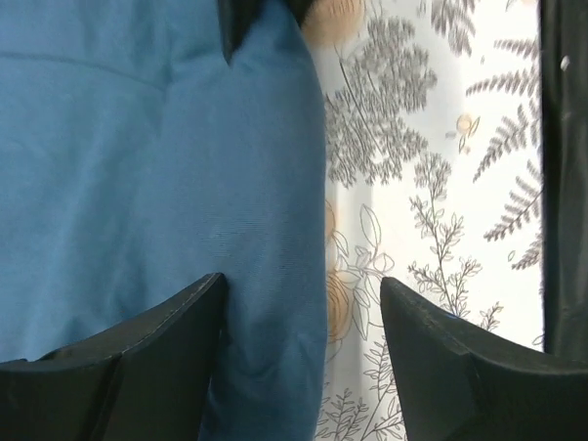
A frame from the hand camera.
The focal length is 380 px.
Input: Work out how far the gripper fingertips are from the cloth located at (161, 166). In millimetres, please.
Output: 81 millimetres
